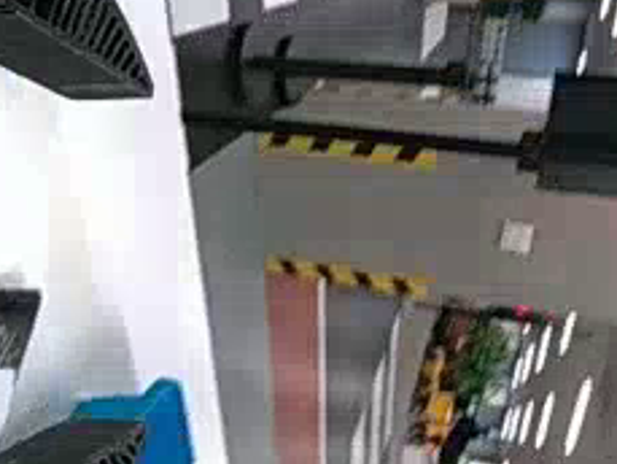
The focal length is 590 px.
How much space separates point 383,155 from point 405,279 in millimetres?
604

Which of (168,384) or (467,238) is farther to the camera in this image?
(467,238)

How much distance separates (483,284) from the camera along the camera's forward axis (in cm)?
256.6

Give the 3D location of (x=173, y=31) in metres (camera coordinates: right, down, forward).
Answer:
(-0.424, -0.640, 1.935)

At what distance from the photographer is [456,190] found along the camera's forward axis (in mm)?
2411

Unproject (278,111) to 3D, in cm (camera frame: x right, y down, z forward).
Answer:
(-13.3, -56.7, 282.3)

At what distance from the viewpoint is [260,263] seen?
2.897m

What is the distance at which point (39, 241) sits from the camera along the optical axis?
17.25 inches

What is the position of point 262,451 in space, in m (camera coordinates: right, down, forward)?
(-0.269, 1.321, 3.473)

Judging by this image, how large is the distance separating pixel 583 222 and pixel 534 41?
10.292 metres

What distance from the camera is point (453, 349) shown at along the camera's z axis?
11320 millimetres

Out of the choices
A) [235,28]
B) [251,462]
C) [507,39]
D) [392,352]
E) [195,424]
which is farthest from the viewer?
[507,39]

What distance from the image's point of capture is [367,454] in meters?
6.956

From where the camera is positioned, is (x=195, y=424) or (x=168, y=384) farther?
(x=195, y=424)

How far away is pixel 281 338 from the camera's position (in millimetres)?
3467

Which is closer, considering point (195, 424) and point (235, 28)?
point (195, 424)

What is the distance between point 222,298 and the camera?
2565 mm

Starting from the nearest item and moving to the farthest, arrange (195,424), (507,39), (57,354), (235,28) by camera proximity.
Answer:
(57,354) → (195,424) → (235,28) → (507,39)

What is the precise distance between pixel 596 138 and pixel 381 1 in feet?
9.965

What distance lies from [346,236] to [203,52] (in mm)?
1019

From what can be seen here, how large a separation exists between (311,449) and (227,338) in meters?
2.173

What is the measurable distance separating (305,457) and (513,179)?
2919mm

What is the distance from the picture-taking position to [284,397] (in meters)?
3.694
